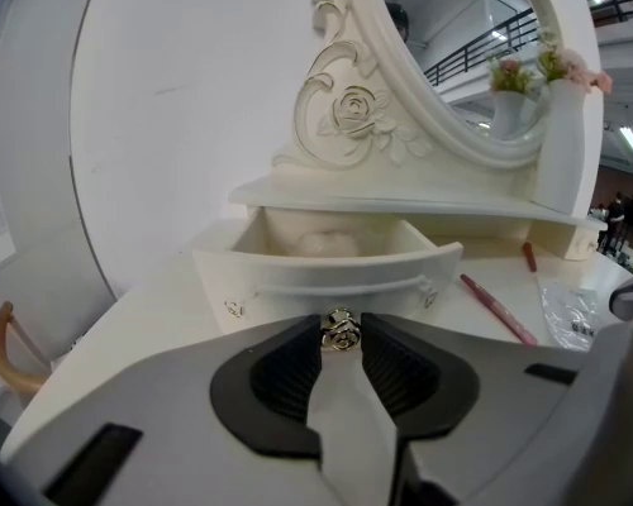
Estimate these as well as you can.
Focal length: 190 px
Input: Camera-to-pixel (188, 340) range? Answer in inches. No need to be exact. Return JSON.
Output: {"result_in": 5}
Input: the depth at pixel (195, 300)? Answer in inches. No need to be exact. Return JSON.
Output: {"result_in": 7}
Input: What distance separates pixel (444, 258) from the camera? Answer in inches. No need to be exact. Return JSON.
Output: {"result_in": 4}
Input: What distance separates pixel (241, 80) from the camera? Answer in inches. No need to be exact. Return JSON.
Output: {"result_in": 8}
Input: Could you estimate how far pixel (401, 351) is from the camera? Answer in inches. No need to be exact. Return JSON.
Output: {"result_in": 3}
Input: What is the depth value of pixel (231, 71)? Answer in inches. No need to be exact. Return JSON.
Output: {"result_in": 8}
